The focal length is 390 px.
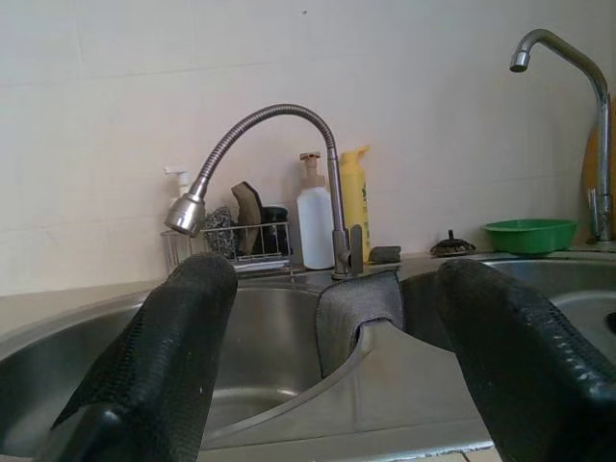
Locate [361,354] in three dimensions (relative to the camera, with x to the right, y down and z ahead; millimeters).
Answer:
(46, 111, 350)

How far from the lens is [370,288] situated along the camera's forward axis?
1.738ft

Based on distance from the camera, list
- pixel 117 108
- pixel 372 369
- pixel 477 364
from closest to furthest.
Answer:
pixel 477 364 < pixel 372 369 < pixel 117 108

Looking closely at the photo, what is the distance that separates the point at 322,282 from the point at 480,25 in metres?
0.57

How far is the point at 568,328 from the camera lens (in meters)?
0.07

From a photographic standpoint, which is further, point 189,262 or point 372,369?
point 372,369

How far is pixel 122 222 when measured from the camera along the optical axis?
27.19 inches

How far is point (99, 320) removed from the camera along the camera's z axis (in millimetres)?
534

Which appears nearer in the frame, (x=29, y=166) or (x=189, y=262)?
(x=189, y=262)

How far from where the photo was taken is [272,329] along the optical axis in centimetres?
59.3

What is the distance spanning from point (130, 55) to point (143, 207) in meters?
0.26

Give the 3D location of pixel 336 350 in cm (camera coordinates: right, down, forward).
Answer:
(3.3, 14.7, 47.7)

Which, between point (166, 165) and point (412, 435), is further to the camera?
point (166, 165)

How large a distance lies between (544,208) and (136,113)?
78.2 centimetres

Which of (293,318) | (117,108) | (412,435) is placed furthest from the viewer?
(117,108)

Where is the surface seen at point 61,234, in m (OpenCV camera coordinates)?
(-0.438, 0.007, 0.687)

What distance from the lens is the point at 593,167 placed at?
719 millimetres

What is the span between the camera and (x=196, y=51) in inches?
26.46

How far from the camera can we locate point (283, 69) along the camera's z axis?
68.2 centimetres

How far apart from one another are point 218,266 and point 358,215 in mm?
583

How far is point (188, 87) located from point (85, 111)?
7.13 inches

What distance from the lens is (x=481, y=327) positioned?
8.0cm

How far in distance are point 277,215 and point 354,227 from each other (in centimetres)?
16.0
